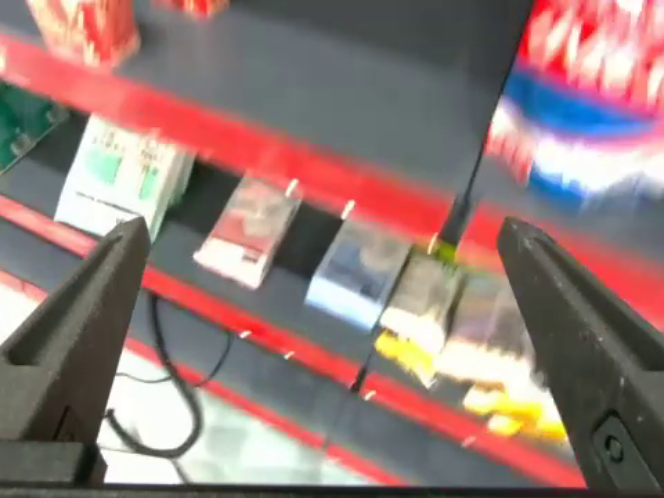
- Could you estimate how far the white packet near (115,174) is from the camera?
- Approximately 73.6 centimetres.
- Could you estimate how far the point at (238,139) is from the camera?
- Approximately 36.3 centimetres.
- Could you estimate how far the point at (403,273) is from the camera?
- Approximately 74.1 centimetres.
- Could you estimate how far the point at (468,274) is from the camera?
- Approximately 76.1 centimetres.
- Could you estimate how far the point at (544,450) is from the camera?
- Approximately 62.5 centimetres.
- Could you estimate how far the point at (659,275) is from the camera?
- Approximately 31.3 centimetres.
